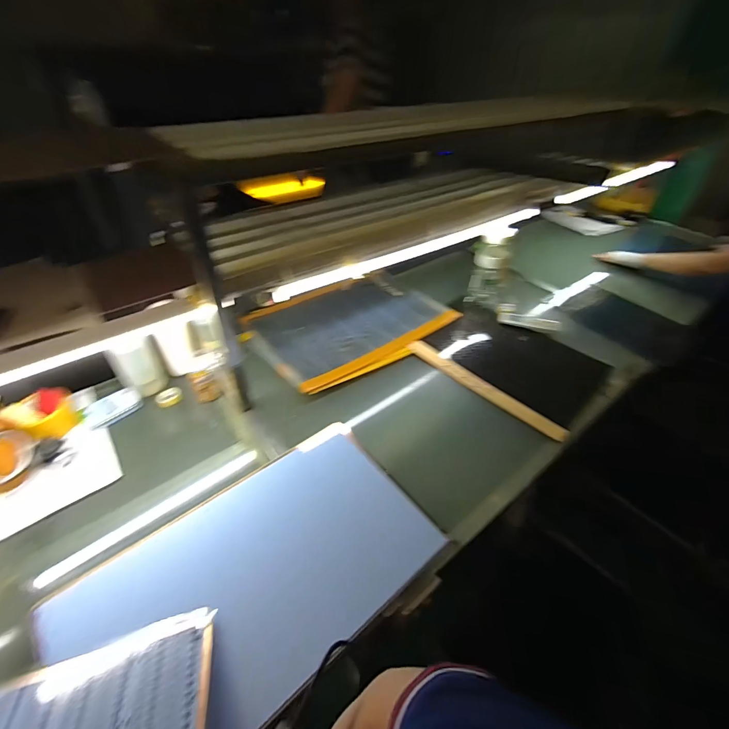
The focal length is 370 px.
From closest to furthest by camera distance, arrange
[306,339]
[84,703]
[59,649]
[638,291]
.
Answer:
1. [84,703]
2. [59,649]
3. [306,339]
4. [638,291]

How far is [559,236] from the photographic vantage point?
1.930 meters

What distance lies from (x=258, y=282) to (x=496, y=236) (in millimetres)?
797

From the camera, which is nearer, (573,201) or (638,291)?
(573,201)

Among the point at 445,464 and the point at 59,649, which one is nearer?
the point at 59,649

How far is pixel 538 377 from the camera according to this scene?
1070 millimetres

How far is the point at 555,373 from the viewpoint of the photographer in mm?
1034

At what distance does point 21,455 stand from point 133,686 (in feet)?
1.509

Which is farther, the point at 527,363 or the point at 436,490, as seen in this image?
the point at 527,363

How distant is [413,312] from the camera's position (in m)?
1.158

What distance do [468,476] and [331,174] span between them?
5.470 ft

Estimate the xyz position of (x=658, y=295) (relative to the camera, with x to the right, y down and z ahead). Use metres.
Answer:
(1.171, -0.276, 1.456)

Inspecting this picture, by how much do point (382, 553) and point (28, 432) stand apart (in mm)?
691

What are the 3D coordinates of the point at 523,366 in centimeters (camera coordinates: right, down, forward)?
(47.9, 0.7, 109.9)

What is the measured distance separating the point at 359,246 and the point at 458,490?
1.843 feet

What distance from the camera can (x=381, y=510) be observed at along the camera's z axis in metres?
0.689

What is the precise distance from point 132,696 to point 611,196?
2755 mm

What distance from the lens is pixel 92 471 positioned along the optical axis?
74.6cm

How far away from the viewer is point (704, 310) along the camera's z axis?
1.242 m

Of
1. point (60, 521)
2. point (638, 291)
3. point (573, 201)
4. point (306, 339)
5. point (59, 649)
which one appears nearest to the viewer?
point (59, 649)

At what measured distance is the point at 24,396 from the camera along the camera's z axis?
758 millimetres

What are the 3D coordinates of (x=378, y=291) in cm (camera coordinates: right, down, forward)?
(4.7, -24.3, 121.7)

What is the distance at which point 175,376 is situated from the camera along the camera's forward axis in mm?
901
